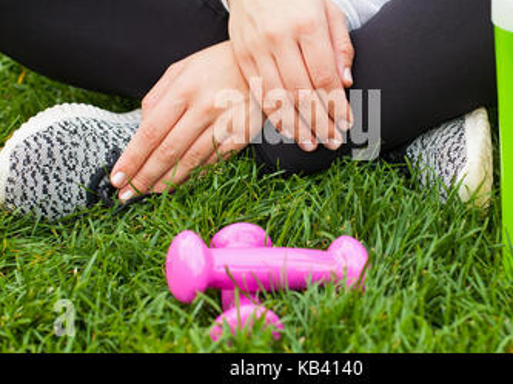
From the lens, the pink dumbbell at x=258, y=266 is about 1040 mm away.
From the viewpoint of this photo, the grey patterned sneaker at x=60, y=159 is 1200 mm away.
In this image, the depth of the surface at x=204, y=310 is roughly 1053 mm.
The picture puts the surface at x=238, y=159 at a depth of 1227 mm.
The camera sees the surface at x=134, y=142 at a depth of 1210 mm.
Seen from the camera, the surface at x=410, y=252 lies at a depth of 1113 mm.
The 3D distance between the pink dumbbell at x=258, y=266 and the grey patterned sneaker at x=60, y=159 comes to 252 mm.
